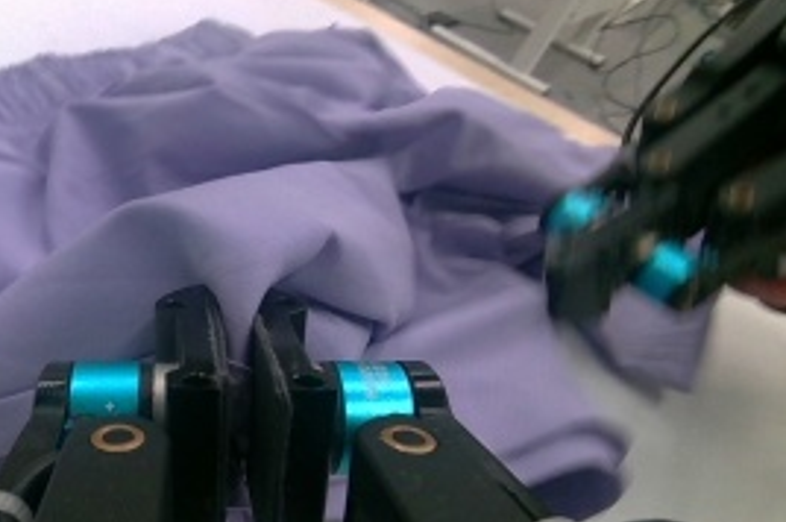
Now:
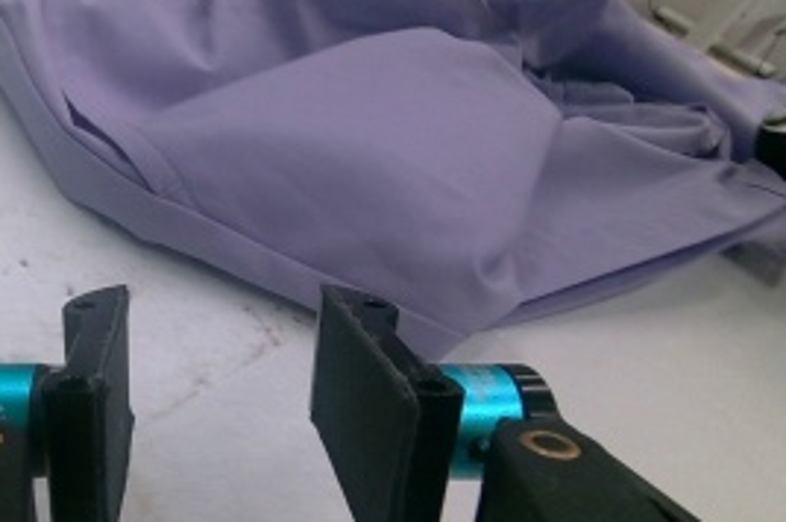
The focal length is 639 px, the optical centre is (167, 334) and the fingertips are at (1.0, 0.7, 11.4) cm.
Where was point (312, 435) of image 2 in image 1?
out of view
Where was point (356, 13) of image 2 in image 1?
[208, 165]
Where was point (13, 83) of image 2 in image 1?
out of view
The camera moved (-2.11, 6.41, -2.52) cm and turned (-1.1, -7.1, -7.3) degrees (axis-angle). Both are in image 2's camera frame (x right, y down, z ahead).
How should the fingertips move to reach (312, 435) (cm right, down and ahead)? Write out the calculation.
In image 1: out of view, so can't triangulate
Depth by eye ≈ 14.8 cm
Right of the camera = (x - centre x) * depth / focal length = (312 - 167) * 14.8 / 639 = 3.4 cm
Down from the camera = (y - centre y) * depth / focal length = (435 - 334) * 14.8 / 639 = 2.3 cm
From the fingertips = (right, down, depth) - fingertips = (3.4, 2.3, 14.8) - (1.0, 0.7, 11.4) = (2.4, 1.6, 3.4) cm
Between the fingers? no
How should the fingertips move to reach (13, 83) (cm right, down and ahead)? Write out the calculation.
In image 1: out of view, so can't triangulate
Depth by eye ≈ 19.0 cm
Right of the camera = (x - centre x) * depth / focal length = (13 - 167) * 19.0 / 639 = -4.6 cm
Down from the camera = (y - centre y) * depth / focal length = (83 - 334) * 19.0 / 639 = -7.5 cm
From the fingertips = (right, down, depth) - fingertips = (-4.6, -7.5, 19.0) - (1.0, 0.7, 11.4) = (-5.6, -8.2, 7.6) cm
Between the fingers? no
